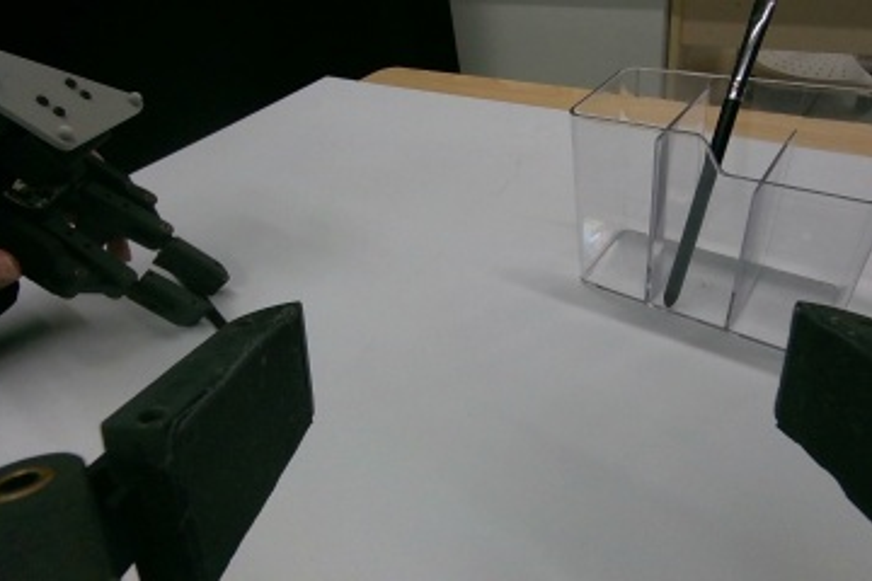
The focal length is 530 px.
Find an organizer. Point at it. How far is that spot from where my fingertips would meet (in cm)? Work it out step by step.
Where the fingertips would meet: pixel (537, 320), depth: about 11.2 cm
Organizer: pixel (807, 173), depth: about 24.2 cm
Ahead = object depth - fingertip depth = 24.2 - 11.2 = 13.0 cm
Right of the fingertips: about 13.6 cm
Down from the fingertips: about -6.1 cm
Total distance = sqrt(ahead^2 + right^2 + down^2) = sqrt(13.0^2 + 13.6^2 + (-6.1)^2) = 19.8 cm
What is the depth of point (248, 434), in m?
0.073
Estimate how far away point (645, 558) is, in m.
0.186
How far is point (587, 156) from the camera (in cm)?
24.4
